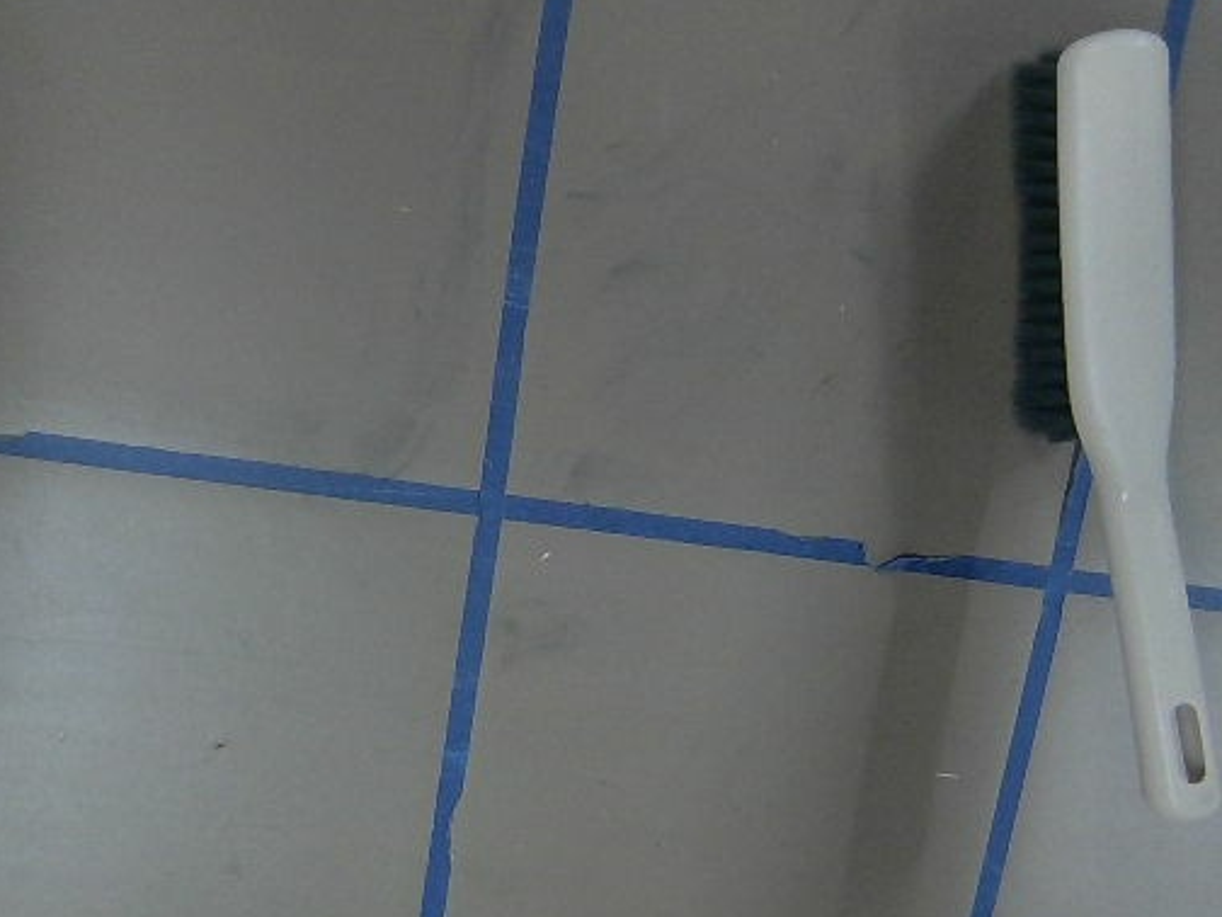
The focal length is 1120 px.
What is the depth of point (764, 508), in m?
0.450
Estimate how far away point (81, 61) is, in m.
0.394
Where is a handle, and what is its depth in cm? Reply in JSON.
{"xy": [1179, 772], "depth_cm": 39.2}
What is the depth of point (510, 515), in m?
0.440
